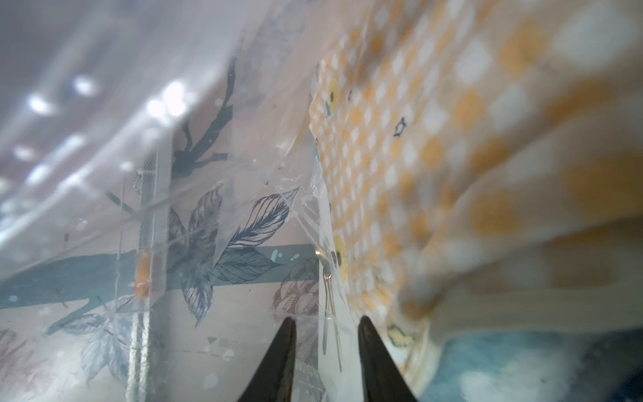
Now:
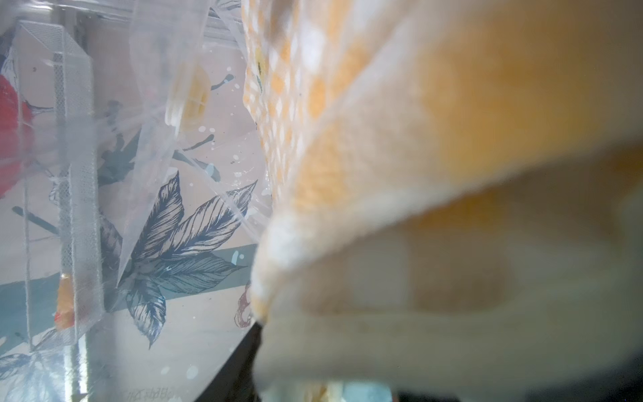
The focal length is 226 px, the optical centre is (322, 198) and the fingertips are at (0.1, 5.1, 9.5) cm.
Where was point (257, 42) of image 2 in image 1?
[333, 76]
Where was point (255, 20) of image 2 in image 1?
[335, 59]
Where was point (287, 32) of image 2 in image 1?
[372, 78]
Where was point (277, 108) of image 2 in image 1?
[352, 135]
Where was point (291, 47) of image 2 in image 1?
[376, 91]
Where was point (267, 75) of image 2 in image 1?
[340, 105]
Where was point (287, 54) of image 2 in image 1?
[371, 95]
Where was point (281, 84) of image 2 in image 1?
[360, 117]
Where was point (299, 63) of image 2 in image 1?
[388, 108]
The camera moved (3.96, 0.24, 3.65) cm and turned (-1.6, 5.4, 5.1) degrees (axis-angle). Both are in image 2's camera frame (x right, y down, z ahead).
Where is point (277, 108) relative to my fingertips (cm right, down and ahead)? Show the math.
In image 1: (352, 135)
Lens distortion: small
Corrected for the turn = (352, 135) rotated by (1.6, -5.4, -5.1) degrees = (325, 127)
Disparity in x = 325 − 277 = 48 px
Pixels from centre = 325 − 322 = 3 px
Depth = (focal length × move right − pixels from centre × move ahead) / disparity = (226 × 3.96 − 3 × 3.65) / 48 = (894.96 − 10.95) / 48 = 884.01 / 48 = 18.4 cm
Right of the camera ≈ -3.7 cm
Down from the camera ≈ -6.8 cm
From the fingertips = (right, down, depth) − fingertips = (-3.7, -6.8, 18.4) − (0.1, 5.1, 9.5) = (-3.8, -11.9, 8.9) cm
Would closing now pinch that exact spot? no
